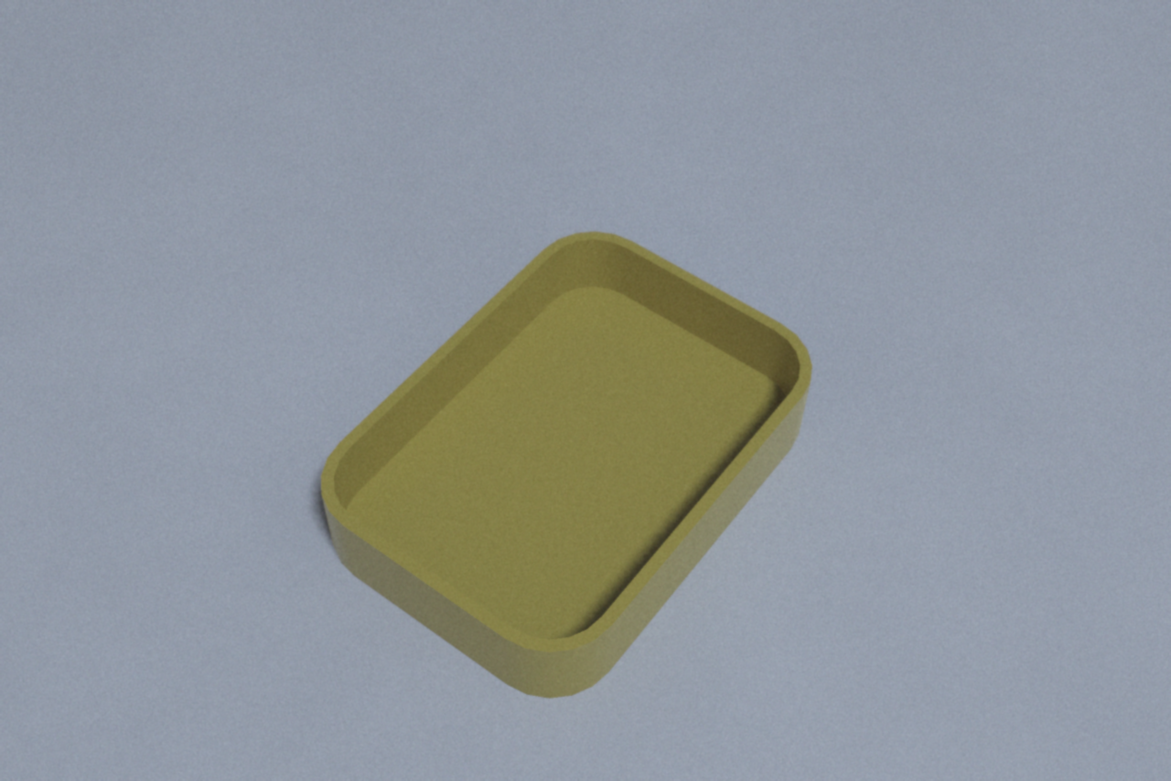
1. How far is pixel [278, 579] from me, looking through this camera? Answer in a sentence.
The camera is 28.0 cm from pixel [278, 579].
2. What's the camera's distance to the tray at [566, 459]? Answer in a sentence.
It's about 29.4 cm away.
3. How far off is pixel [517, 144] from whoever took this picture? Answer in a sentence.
Pixel [517, 144] sits about 35.4 cm away.
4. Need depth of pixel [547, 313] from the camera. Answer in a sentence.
It's 31.8 cm away.
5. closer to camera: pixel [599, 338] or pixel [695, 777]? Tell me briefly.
Going with pixel [695, 777].
